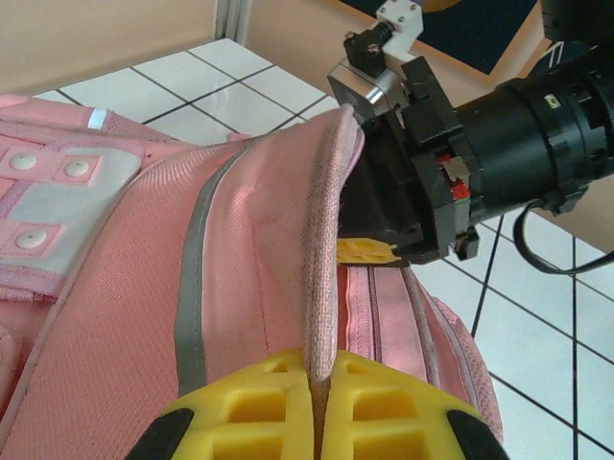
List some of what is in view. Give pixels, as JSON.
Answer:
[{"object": "backpack", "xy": [144, 287]}]

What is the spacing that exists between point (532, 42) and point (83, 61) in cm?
55.7

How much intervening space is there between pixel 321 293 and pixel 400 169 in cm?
10.7

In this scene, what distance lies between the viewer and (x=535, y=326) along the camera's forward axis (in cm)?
37.6

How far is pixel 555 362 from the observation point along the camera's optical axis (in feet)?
1.16

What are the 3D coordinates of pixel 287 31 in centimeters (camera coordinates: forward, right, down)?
(61.4, -2.9, -32.7)

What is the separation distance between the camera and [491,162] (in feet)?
0.52

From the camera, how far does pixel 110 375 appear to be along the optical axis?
160 millimetres

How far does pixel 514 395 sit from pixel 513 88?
26.4 cm

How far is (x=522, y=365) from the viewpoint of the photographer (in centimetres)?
33.8

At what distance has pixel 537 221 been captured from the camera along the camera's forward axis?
0.51m

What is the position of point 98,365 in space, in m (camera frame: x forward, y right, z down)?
(0.162, -0.089, 0.058)

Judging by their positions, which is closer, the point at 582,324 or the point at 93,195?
the point at 93,195

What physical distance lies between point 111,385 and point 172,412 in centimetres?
11.6

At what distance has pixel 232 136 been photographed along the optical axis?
0.43 metres

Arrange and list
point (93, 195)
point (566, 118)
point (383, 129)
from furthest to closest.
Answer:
point (93, 195), point (383, 129), point (566, 118)

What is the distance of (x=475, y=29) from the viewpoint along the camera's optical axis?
49.1cm

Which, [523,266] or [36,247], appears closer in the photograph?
[36,247]
